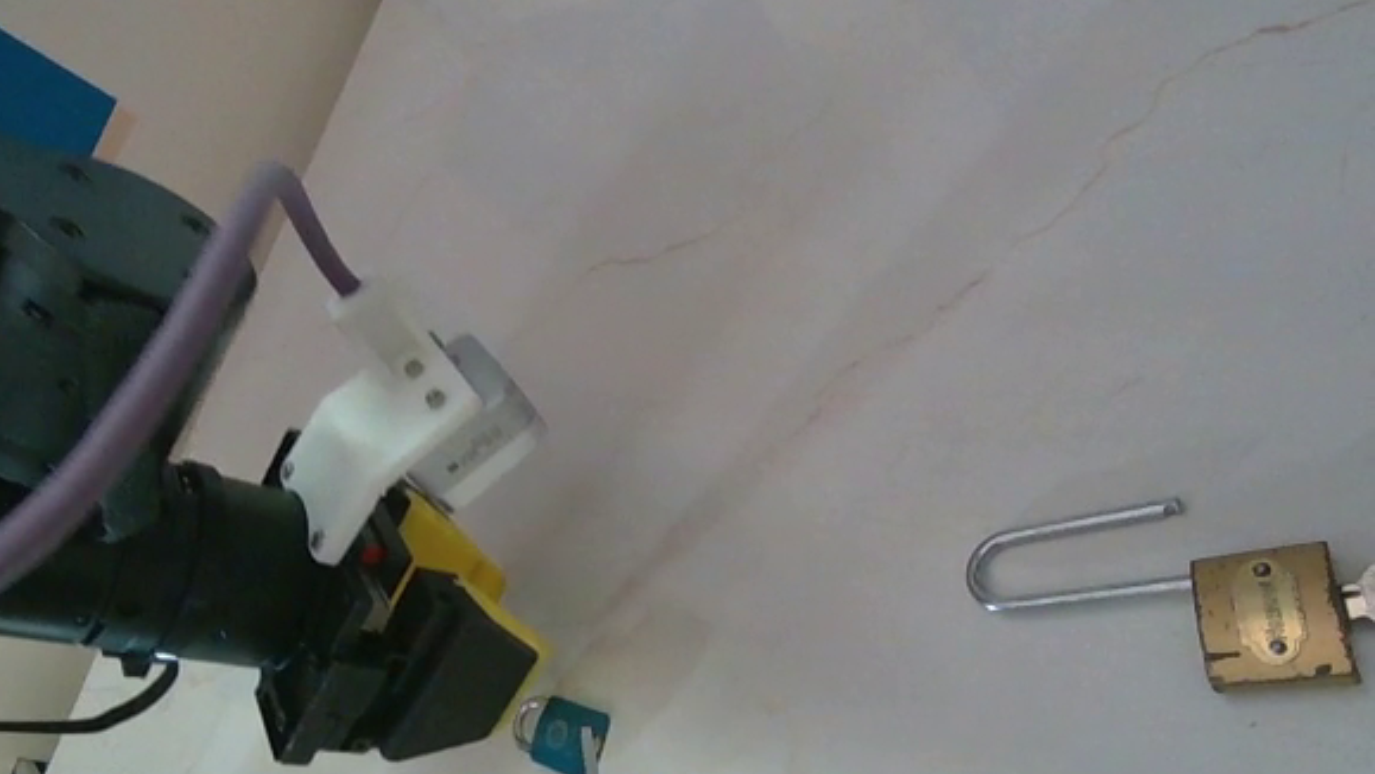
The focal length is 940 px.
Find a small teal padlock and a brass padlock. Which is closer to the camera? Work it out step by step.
Small teal padlock: pixel (554, 730), depth ≈ 32.9 cm
Brass padlock: pixel (1271, 606), depth ≈ 19.5 cm
Comparison: 19.5 < 32.9
Answer: brass padlock
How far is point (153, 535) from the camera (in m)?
0.249
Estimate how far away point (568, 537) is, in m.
0.374
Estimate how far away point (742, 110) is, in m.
0.391
